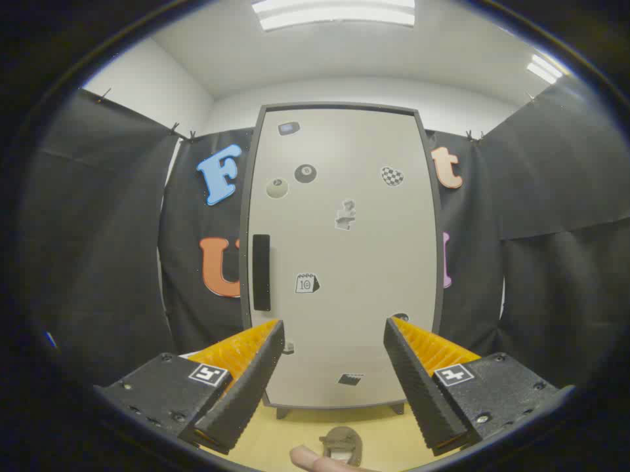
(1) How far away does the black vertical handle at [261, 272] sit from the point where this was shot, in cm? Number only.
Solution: 39.7
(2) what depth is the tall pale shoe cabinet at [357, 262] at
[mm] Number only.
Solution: 405
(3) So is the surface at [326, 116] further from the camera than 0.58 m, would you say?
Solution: no
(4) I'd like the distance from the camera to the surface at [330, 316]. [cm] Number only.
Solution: 39.6
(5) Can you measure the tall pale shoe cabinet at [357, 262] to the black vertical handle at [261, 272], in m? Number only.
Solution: 0.190
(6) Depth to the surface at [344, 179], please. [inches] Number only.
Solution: 16.8
